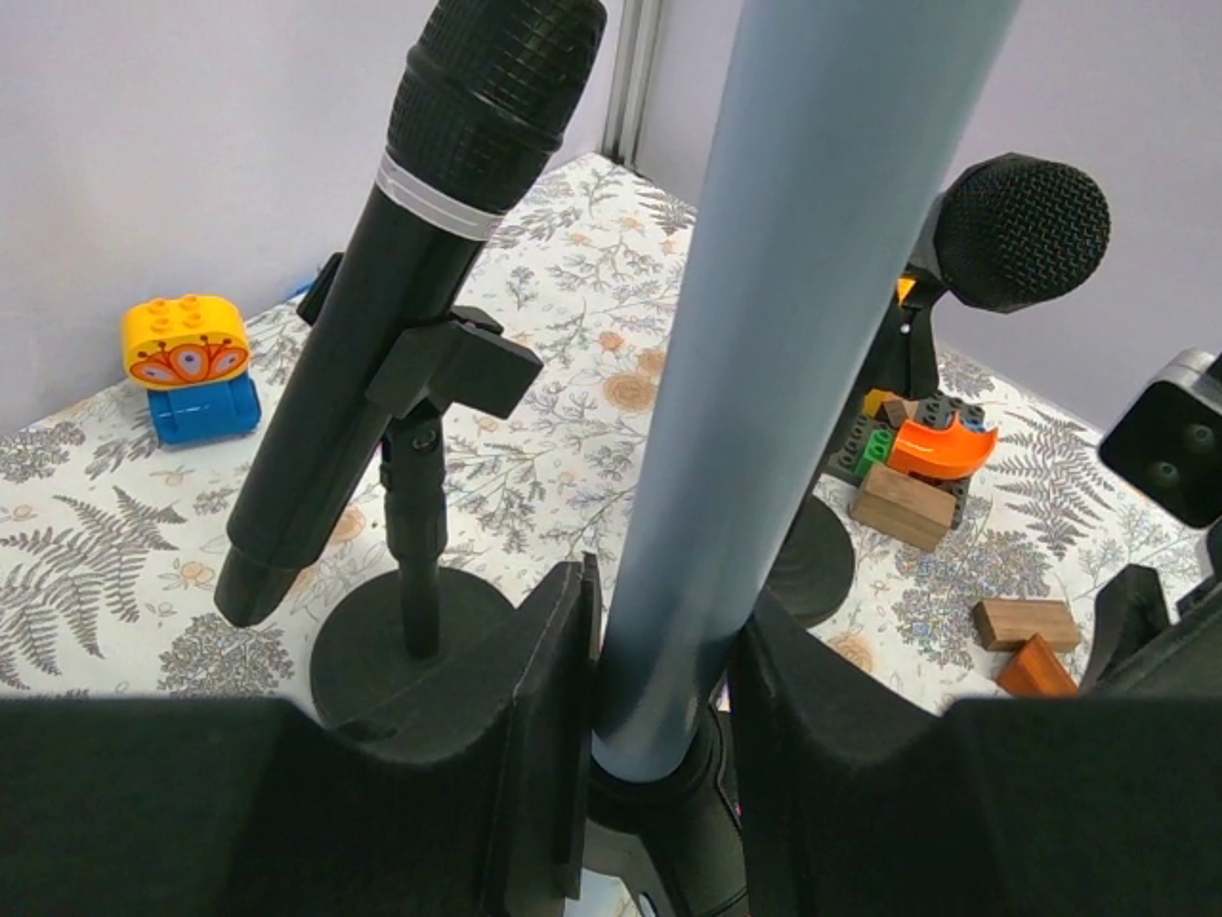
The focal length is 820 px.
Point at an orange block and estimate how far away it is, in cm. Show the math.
Position in the image: (938, 453)
Edges: (895, 438), (987, 456)
Size in the image = sqrt((987 - 895)^2 + (456 - 438)^2) = 94 px
True size: about 6.4 cm
Depth = focal length * true size / size in the image = 820 * 6.4 / 94 = 55.8 cm
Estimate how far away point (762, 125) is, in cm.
6.1
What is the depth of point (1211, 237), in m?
0.612
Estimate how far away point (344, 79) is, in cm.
54.1
